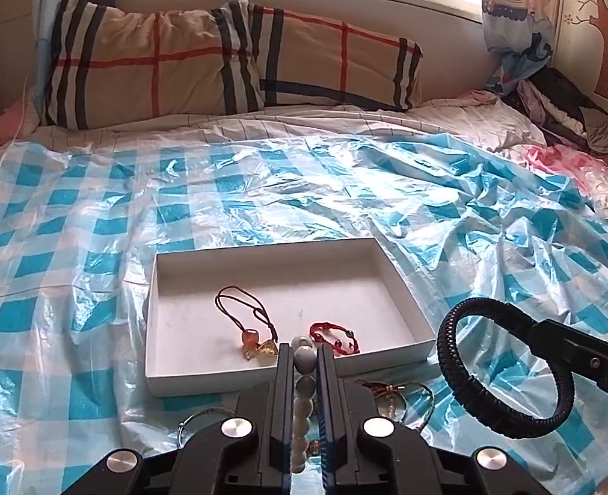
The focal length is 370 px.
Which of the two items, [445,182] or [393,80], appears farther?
[393,80]

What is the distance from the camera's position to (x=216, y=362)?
35.6 centimetres

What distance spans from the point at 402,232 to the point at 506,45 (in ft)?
3.936

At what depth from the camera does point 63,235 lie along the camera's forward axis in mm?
490

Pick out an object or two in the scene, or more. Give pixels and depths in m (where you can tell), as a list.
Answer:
- black braided bracelet (506, 370)
- thin bangle (199, 419)
- white tray (205, 379): 0.308 m
- dark cord pendant (245, 315)
- white bead bracelet (303, 400)
- red bracelet (335, 336)

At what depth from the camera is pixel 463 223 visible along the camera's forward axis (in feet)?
1.894

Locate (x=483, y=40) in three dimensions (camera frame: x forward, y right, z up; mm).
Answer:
(1252, 754, 878)

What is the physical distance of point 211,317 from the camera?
0.403 m

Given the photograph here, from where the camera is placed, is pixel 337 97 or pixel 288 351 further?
pixel 337 97

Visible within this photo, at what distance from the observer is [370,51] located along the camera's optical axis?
108.1 cm

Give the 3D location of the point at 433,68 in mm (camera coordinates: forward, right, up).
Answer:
(1253, 501, 691)

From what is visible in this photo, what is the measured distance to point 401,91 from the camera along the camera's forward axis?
116.7 centimetres

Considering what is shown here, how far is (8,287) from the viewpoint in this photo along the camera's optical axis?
0.377 meters

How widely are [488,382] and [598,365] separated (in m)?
0.249

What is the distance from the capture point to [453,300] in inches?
17.23

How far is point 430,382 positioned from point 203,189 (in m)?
0.523

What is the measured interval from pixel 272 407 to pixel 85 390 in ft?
1.049

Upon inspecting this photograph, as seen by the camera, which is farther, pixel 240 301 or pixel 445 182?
pixel 445 182
